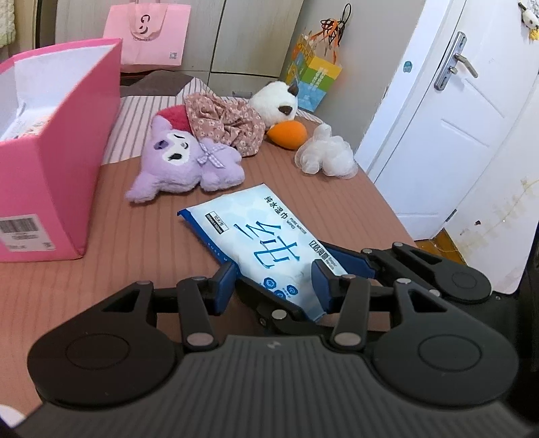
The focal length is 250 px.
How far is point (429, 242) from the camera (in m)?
1.358
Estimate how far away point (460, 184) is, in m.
1.017
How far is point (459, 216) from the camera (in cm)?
120.3
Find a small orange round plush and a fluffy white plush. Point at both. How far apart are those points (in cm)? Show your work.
Small orange round plush: at (289, 134), depth ≈ 32.6 cm
Fluffy white plush: at (276, 99), depth ≈ 32.8 cm
Gap in the image plane ≈ 5.6 cm
Depth gap = 32.8 - 32.6 = 0.2 cm
Straight-line distance = sqrt(gap in the image plane^2 + depth gap^2) = sqrt(5.6^2 + 0.2^2) = 5.6 cm
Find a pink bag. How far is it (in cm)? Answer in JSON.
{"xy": [152, 31], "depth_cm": 64.2}
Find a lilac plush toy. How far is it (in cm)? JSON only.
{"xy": [175, 161], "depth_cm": 21.2}
